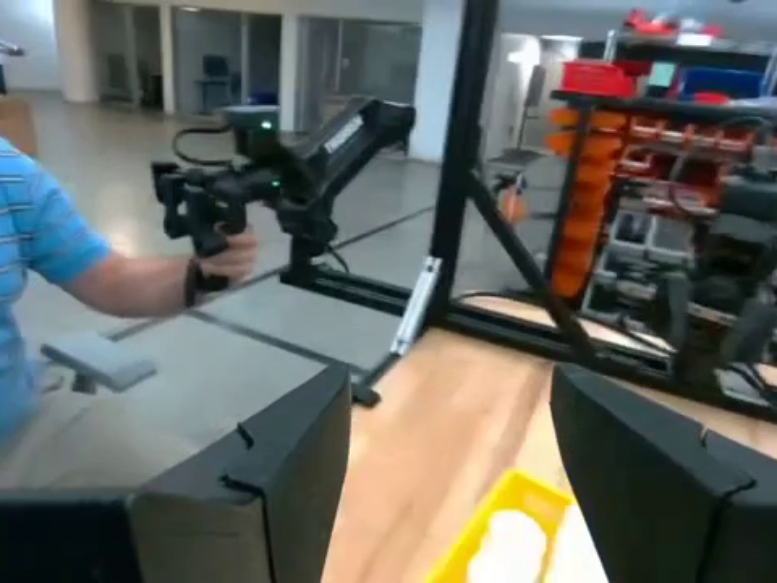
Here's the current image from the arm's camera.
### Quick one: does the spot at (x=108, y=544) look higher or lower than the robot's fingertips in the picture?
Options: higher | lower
lower

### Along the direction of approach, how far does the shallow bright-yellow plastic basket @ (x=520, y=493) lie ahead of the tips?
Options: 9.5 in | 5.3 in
9.5 in

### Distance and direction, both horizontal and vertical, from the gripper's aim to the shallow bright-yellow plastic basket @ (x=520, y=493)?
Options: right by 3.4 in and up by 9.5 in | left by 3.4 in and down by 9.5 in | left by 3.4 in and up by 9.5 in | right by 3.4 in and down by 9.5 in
right by 3.4 in and down by 9.5 in

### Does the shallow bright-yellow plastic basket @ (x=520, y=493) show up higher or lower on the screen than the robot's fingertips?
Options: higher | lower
lower

